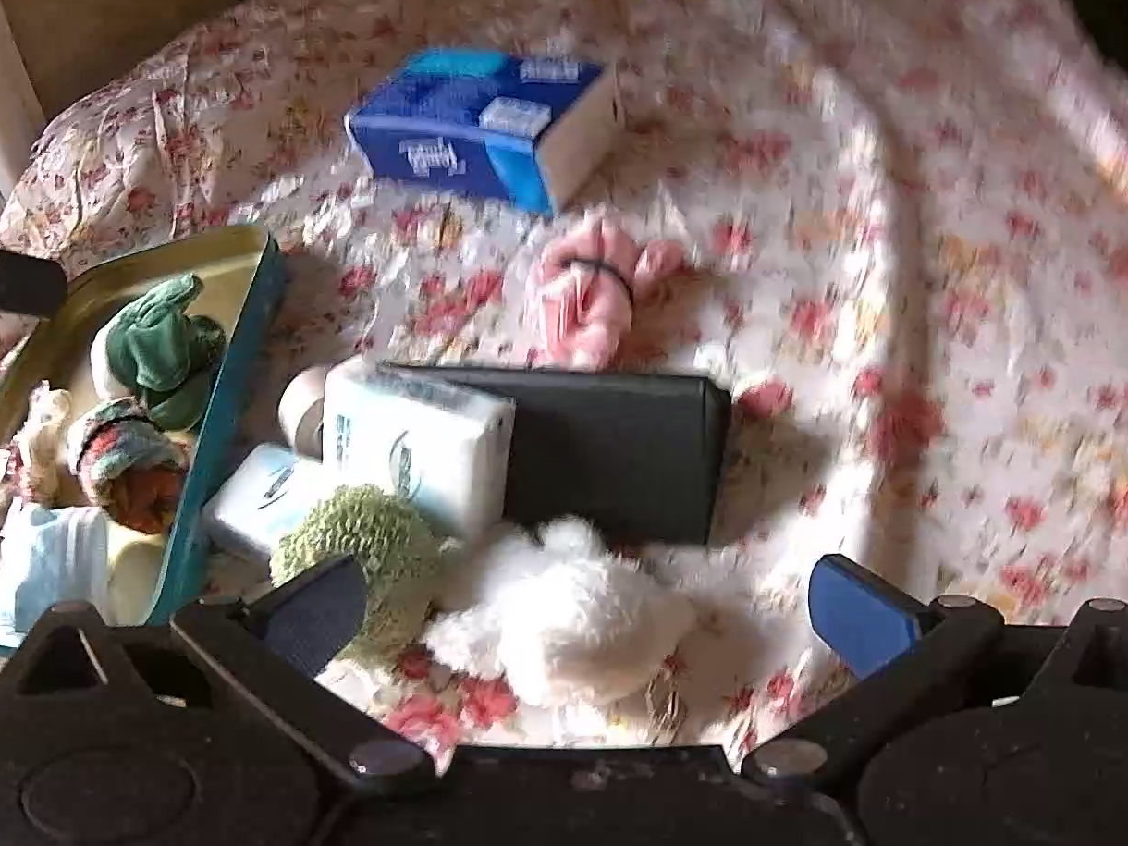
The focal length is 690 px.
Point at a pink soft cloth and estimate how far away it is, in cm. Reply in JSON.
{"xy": [582, 300], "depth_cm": 31.5}
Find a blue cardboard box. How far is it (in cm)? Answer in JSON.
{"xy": [474, 121], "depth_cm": 37.7}
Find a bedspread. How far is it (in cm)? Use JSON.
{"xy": [968, 300], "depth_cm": 30.1}
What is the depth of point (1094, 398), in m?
0.250
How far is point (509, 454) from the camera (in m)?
0.266
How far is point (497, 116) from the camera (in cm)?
37.4
